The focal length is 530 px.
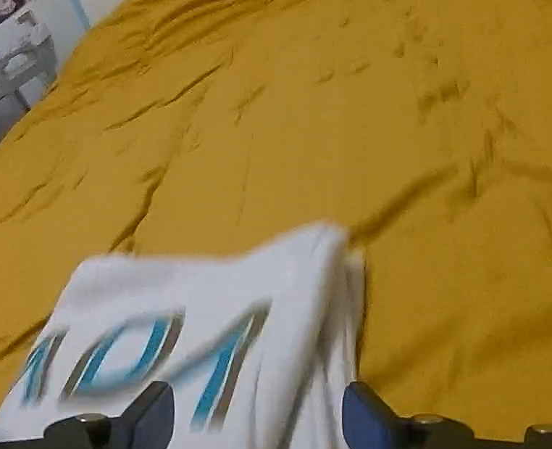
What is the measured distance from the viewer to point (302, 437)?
0.21 meters

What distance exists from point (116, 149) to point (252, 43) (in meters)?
0.39

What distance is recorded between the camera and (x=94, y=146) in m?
0.93

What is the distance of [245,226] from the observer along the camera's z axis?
427mm

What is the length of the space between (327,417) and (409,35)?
56.3cm

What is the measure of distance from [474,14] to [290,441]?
614 mm

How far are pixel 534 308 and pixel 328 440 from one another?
10.7 centimetres

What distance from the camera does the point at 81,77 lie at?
4.798 feet

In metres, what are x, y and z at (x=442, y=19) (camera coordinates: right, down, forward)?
(0.224, -0.275, 0.658)

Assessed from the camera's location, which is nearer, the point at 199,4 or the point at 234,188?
the point at 234,188

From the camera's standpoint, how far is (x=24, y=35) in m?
1.98

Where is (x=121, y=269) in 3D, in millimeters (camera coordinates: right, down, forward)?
(-118, 33, 397)

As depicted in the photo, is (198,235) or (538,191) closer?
(538,191)

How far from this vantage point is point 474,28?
579 mm

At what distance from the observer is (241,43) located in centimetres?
112.4

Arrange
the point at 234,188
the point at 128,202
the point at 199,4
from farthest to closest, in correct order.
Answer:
the point at 199,4 > the point at 128,202 > the point at 234,188

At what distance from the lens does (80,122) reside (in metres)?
1.18

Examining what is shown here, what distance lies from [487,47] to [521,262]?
349mm

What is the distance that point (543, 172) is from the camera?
304 mm

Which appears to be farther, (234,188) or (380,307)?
(234,188)

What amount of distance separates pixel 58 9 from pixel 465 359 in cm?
214.3

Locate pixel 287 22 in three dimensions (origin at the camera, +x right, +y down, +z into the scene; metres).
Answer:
(0.028, -0.428, 1.080)

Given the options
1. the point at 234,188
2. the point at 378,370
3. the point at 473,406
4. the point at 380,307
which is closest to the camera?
the point at 473,406
